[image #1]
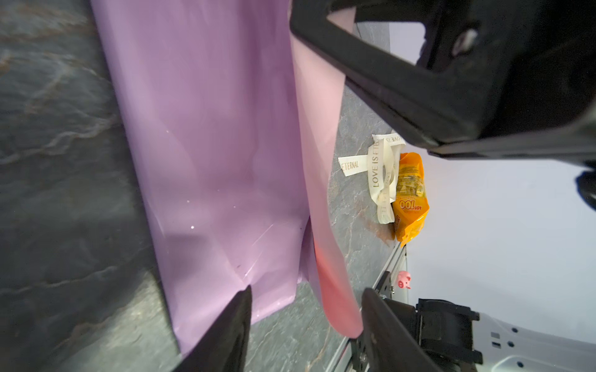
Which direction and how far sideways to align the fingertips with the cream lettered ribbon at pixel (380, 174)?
Right by 5.4 inches.
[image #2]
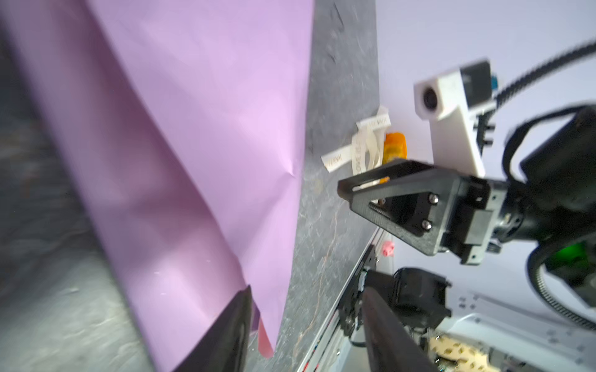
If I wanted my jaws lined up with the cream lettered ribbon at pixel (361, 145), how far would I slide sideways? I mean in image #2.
Right by 4.5 inches.
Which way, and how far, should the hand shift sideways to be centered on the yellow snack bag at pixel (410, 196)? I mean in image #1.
Right by 9.4 inches.
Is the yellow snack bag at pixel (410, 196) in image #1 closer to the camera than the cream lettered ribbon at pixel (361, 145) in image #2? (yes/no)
No.
